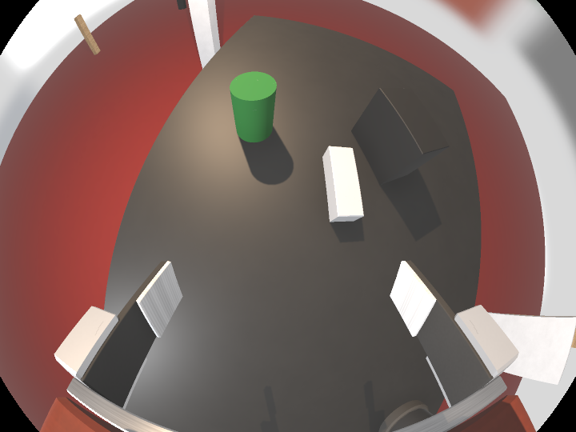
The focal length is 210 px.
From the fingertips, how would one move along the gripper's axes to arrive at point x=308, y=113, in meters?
0.032 m to the right, 0.095 m up and 0.238 m forward in the gripper frame.
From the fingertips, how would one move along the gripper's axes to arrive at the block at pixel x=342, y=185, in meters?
0.061 m to the right, 0.008 m up and 0.148 m forward in the gripper frame.
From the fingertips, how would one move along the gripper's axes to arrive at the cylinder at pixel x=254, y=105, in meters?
0.031 m to the left, 0.091 m up and 0.143 m forward in the gripper frame.
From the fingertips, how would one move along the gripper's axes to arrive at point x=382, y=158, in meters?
0.119 m to the right, 0.039 m up and 0.174 m forward in the gripper frame.
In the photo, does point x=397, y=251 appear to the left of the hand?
no
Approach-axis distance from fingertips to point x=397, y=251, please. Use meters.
Close to 0.140 m.
